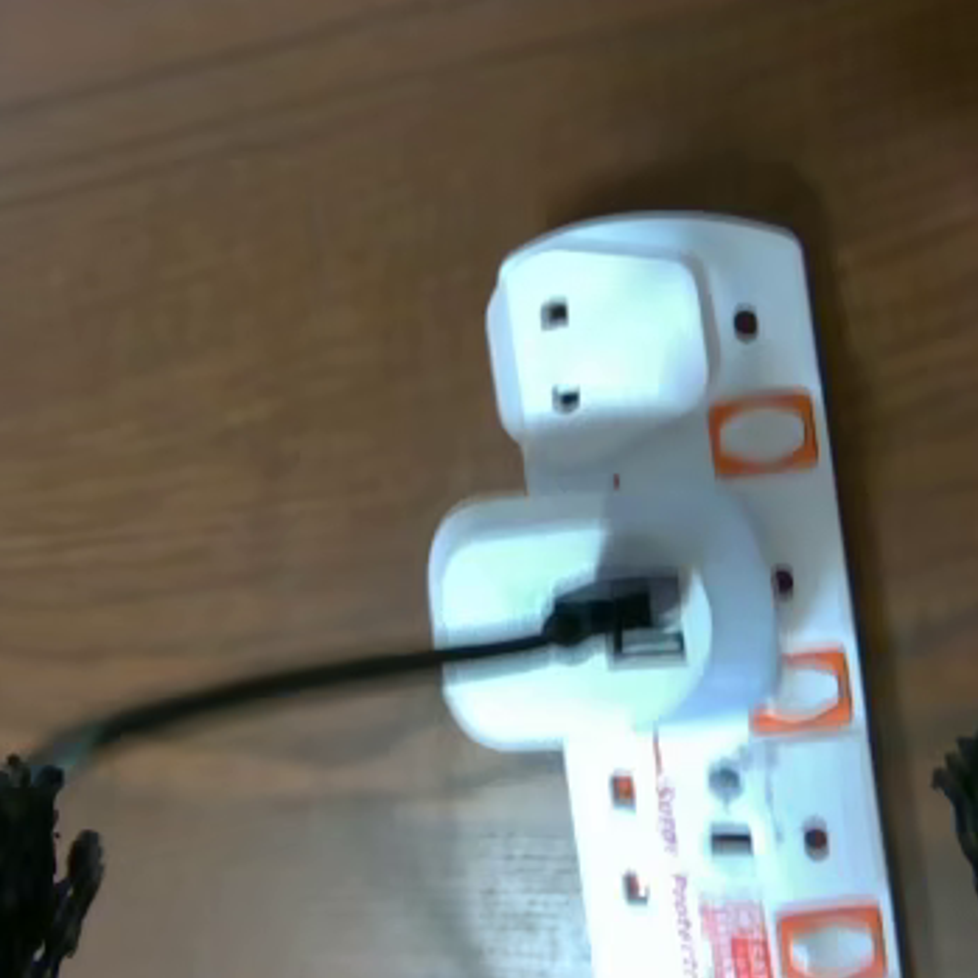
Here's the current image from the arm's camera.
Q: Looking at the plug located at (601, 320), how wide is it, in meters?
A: 0.047 meters
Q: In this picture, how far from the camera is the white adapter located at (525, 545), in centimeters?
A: 17.5 centimeters
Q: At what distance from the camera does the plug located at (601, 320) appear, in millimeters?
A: 194 millimeters
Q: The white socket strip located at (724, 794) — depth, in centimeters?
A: 19.7 centimeters
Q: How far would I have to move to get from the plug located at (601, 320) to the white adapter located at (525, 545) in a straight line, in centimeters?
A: 5.3 centimeters
